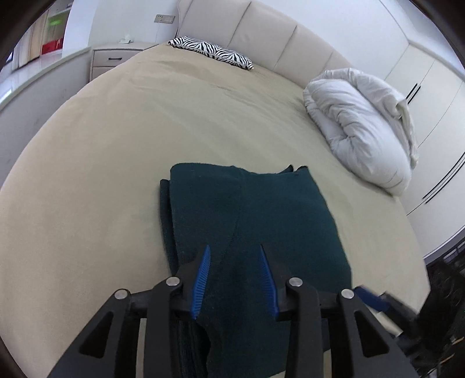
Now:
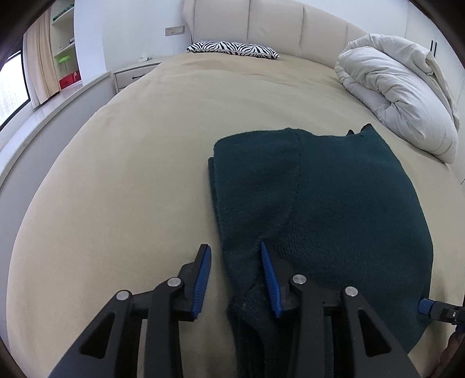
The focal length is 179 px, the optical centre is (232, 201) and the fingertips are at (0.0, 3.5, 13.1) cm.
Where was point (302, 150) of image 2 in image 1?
[243, 184]
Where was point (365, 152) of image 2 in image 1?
[295, 190]
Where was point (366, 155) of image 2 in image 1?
[296, 192]
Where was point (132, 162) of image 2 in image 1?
[94, 171]
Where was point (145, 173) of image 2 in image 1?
[105, 184]
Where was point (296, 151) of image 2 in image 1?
[238, 184]
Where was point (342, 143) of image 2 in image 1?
[277, 180]
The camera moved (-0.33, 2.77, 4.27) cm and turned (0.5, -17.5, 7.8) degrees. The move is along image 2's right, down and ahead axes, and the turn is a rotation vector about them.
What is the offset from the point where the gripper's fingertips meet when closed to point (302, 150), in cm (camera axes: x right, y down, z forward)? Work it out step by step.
Same point in image 1: (243, 184)
Lens distortion: too large to triangulate
Depth by eye ~ 15.5 cm
Right of the camera ~ 6.6 cm
Down from the camera ~ -4.8 cm
Offset = (right, down, depth) - fingertips = (6.6, -4.8, 15.5) - (0.0, 3.5, 13.1) = (6.6, -8.3, 2.4) cm
Between the fingers? no
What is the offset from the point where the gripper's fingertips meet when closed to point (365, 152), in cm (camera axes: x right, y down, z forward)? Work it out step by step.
Same point in image 1: (295, 190)
Lens distortion: too large to triangulate
Depth by eye ~ 16.3 cm
Right of the camera ~ 15.6 cm
Down from the camera ~ -5.8 cm
Offset = (right, down, depth) - fingertips = (15.6, -5.8, 16.3) - (0.0, 3.5, 13.1) = (15.6, -9.3, 3.2) cm
Between the fingers? no
